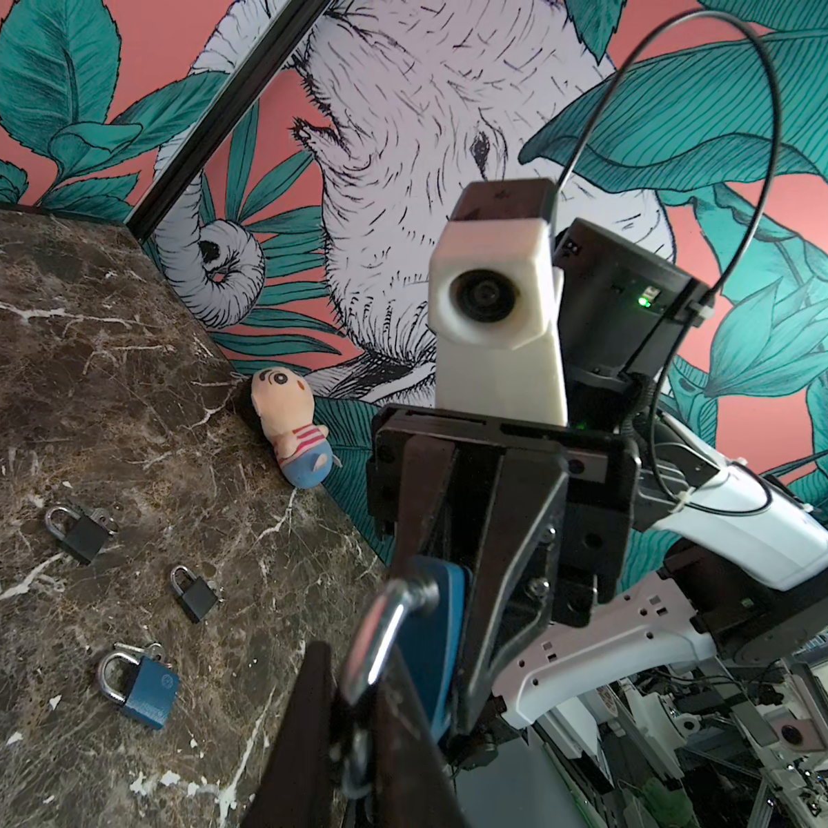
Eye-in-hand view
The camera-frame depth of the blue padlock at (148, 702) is 34.7 cm.
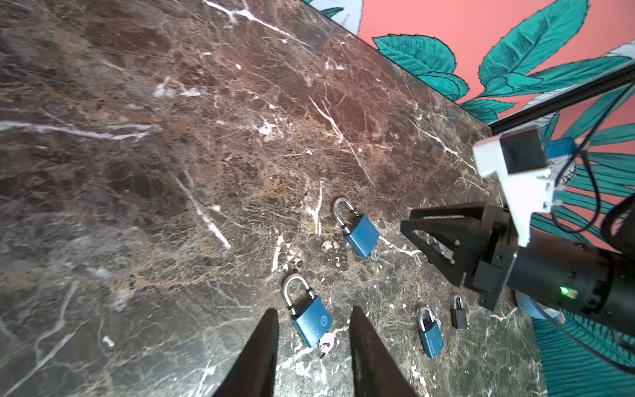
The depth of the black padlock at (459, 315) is 39.1 cm.
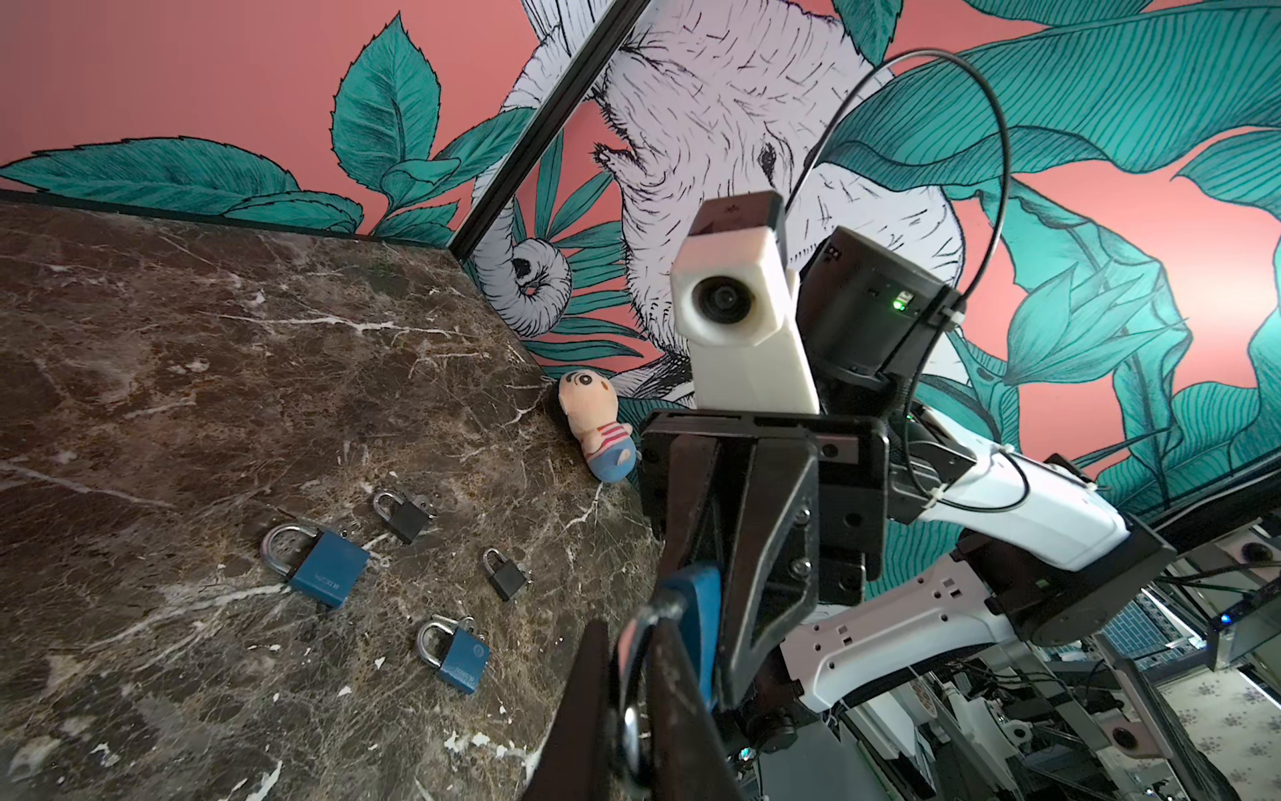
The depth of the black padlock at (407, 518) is 42.1 cm.
